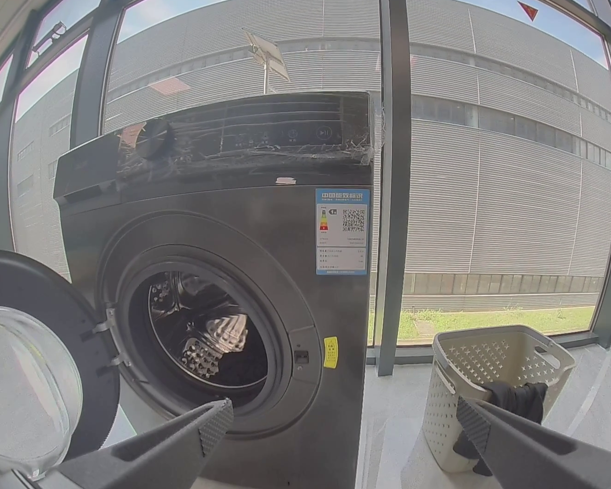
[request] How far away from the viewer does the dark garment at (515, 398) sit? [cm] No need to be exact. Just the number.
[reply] 31
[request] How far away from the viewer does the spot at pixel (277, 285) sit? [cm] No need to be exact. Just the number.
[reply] 33
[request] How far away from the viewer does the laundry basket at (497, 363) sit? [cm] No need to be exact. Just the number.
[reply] 58
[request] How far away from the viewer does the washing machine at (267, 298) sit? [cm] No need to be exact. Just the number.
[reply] 34
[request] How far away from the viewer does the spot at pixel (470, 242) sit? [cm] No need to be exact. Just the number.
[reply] 88
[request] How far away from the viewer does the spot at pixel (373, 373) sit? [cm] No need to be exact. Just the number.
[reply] 92
